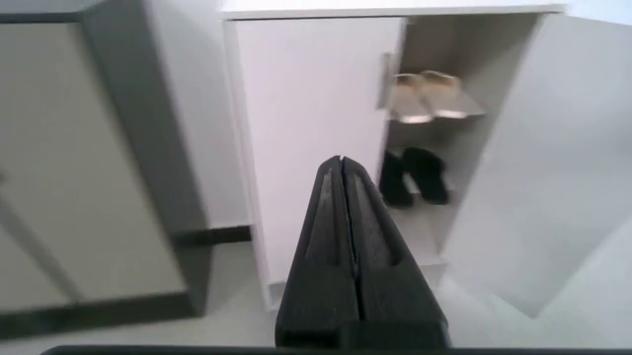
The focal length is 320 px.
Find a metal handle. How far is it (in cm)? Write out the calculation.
Location: (387, 55)
Endpoints: (383, 109), (388, 52)
Span in pixels = √((388 - 383)² + (109 - 52)²) = 57 px
True span ≈ 9.1 cm
Distance = focal length × true span / span in pixels = 320 × 9.1 / 57 = 51.1 cm
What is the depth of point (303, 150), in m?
0.567
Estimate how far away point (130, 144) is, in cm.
52.4
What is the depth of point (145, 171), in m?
0.566
